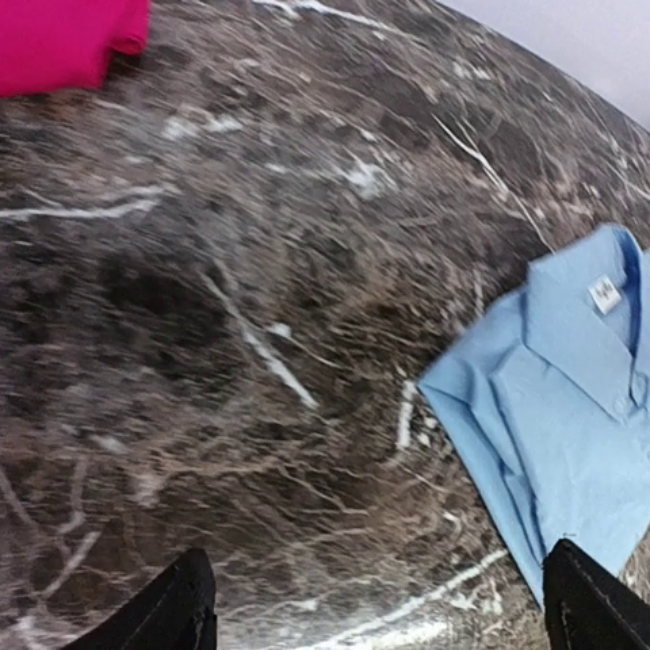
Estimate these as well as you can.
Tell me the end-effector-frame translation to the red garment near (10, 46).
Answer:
left: 187 millimeters / up: 154 millimeters / forward: 137 millimeters
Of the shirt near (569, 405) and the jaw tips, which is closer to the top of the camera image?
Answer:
the shirt near (569, 405)
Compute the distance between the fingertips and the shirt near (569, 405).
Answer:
208 millimeters
